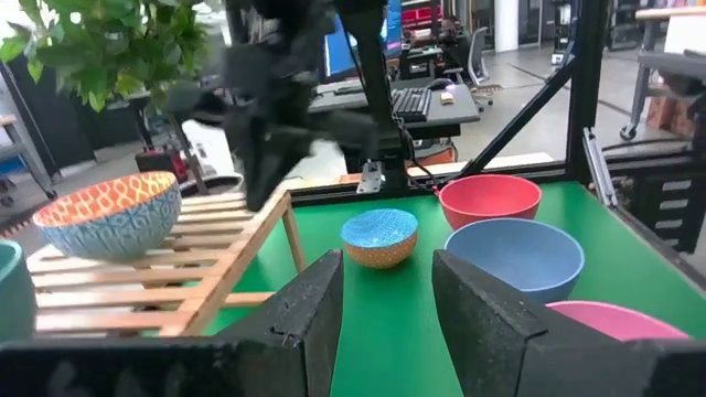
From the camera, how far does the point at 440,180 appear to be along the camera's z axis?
0.795 metres

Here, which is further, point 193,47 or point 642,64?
point 642,64

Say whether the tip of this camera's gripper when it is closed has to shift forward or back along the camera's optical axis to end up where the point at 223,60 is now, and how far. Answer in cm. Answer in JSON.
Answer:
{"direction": "forward", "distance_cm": 15.1}

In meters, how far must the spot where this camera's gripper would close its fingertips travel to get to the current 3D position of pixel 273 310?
0.050

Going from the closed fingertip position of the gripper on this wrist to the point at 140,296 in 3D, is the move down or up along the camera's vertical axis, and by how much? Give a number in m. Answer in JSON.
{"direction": "down", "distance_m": 0.055}

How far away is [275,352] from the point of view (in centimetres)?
4.6

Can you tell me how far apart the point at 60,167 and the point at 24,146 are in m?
0.626

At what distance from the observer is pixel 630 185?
2.332ft

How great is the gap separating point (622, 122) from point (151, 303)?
170.09 inches

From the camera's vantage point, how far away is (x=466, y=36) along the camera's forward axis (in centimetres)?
429.4

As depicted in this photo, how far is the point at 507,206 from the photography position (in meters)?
0.599

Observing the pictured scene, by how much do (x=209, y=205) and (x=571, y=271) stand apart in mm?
426

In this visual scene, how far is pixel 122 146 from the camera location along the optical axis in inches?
211.77

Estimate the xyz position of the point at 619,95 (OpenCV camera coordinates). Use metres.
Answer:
(2.908, -1.180, 3.902)

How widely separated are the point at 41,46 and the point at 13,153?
5.084m

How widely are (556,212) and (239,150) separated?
1.820ft

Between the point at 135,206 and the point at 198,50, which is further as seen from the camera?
the point at 198,50

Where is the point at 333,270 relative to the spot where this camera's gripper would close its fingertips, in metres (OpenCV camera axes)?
(-0.016, -0.002, -0.022)

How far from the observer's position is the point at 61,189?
4.289m

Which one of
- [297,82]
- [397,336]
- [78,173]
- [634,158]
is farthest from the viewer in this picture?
[78,173]

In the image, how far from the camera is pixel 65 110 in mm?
4796

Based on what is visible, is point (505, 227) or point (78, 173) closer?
point (505, 227)

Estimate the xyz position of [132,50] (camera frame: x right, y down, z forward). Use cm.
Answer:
(-27.2, -18.5, 43.1)

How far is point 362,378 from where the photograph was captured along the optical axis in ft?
1.233

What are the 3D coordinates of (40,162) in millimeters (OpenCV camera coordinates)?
(-4004, -502, 4479)

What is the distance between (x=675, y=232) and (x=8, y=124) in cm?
590.4

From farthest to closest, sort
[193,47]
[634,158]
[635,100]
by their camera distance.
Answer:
[635,100], [634,158], [193,47]
